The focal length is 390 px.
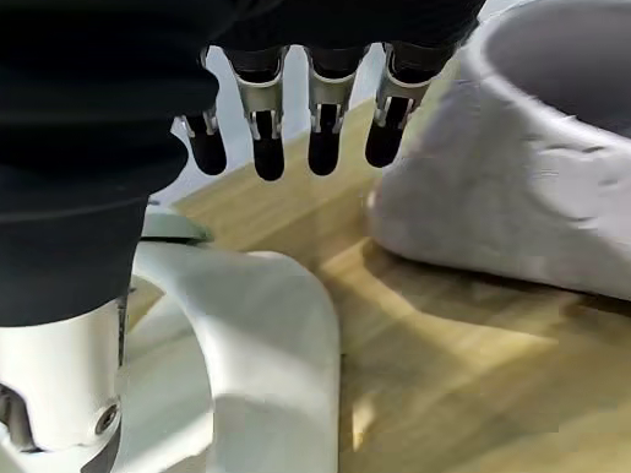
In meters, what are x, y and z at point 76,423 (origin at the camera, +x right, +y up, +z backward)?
(-0.045, -0.036, -0.073)

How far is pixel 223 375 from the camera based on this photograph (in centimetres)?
11.4

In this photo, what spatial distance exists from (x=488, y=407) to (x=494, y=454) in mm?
14

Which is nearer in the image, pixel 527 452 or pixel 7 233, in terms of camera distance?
pixel 7 233

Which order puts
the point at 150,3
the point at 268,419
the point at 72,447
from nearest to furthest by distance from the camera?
1. the point at 150,3
2. the point at 72,447
3. the point at 268,419

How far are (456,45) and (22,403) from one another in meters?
0.119

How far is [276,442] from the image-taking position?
11.1cm

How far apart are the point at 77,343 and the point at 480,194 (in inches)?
5.16

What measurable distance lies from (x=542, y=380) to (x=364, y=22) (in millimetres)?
125

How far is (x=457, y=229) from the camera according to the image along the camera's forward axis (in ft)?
0.513

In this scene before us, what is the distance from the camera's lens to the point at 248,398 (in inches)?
4.51

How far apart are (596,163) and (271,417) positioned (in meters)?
0.122

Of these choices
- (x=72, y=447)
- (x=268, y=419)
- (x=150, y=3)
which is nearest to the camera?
(x=150, y=3)

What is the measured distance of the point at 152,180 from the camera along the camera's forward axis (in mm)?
60

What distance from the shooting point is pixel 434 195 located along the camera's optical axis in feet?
0.511

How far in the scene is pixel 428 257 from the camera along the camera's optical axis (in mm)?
174

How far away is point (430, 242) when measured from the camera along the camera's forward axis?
0.552ft

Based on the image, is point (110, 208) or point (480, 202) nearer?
point (110, 208)

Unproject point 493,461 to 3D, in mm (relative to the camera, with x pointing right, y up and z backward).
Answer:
(55, -69, -121)

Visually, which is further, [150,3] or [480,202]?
[480,202]

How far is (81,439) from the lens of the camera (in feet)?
0.245

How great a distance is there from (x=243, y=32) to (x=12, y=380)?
0.079m

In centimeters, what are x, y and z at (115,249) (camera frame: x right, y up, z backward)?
(-3.3, -0.2, -6.3)
